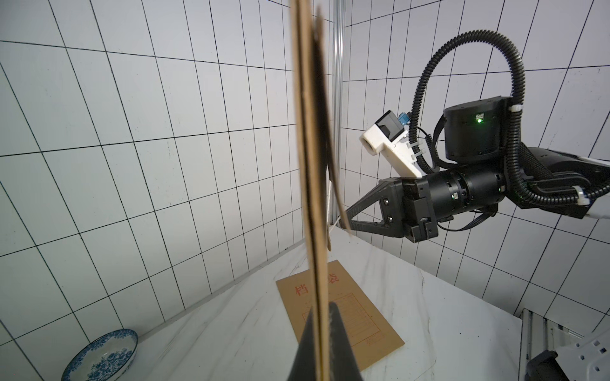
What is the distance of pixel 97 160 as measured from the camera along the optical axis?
1.407 feet

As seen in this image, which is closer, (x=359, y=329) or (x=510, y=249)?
(x=359, y=329)

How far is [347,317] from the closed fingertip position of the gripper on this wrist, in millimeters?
569

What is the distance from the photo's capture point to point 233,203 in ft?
2.182

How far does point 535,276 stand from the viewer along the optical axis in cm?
58.0

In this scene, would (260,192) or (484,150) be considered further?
(260,192)

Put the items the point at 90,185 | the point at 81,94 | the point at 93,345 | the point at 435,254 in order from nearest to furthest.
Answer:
the point at 81,94 < the point at 90,185 < the point at 93,345 < the point at 435,254

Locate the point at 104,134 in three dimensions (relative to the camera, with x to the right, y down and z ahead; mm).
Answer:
(-423, -107, 426)

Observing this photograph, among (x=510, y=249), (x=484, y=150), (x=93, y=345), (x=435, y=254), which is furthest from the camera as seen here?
(x=435, y=254)

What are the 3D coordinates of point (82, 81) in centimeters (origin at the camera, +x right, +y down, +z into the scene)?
(-42.5, -18.8, 38.8)

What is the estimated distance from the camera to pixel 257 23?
0.582 meters

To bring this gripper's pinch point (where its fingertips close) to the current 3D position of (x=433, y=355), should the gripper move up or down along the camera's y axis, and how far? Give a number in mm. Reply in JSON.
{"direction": "down", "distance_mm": 314}

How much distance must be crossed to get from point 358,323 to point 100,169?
683 millimetres

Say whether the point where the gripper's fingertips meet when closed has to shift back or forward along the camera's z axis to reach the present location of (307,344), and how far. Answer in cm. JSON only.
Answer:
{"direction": "back", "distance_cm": 2.6}

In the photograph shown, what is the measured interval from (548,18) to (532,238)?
47.9cm

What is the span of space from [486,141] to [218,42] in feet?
1.953

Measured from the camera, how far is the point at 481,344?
1.741 ft

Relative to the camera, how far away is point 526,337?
0.544 meters

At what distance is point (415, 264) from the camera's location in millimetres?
831

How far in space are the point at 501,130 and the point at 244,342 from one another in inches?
24.87

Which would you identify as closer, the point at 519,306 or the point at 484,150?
the point at 484,150

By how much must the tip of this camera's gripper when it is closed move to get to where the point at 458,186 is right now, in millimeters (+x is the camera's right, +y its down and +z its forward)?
(174, -57, 165)

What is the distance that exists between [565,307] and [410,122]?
27.56 inches

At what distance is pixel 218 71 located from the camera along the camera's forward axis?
0.543m

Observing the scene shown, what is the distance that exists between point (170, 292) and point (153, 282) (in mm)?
56

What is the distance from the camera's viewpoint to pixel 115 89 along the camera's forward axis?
42.0 cm

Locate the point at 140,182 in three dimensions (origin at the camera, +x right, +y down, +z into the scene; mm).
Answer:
(-401, -20, 487)
